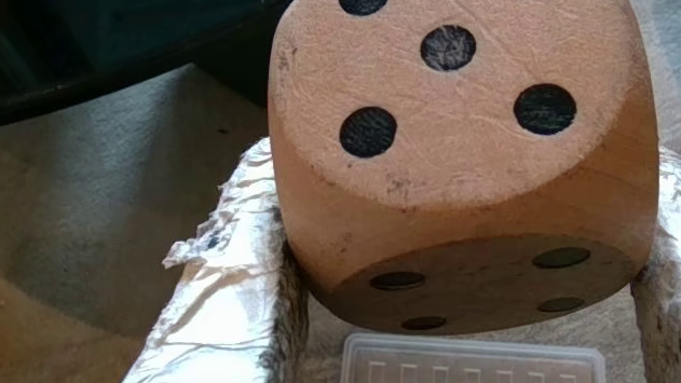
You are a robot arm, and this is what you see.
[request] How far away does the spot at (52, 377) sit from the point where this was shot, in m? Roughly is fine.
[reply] about 0.76 meters
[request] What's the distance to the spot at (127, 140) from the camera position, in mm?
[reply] about 893 millimeters
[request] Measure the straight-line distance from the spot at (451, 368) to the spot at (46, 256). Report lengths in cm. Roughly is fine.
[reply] about 47 centimeters
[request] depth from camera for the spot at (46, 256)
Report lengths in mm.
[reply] about 826 millimeters
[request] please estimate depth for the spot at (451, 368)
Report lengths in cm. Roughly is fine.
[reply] about 72 centimeters
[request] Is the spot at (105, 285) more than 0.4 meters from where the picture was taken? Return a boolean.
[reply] true
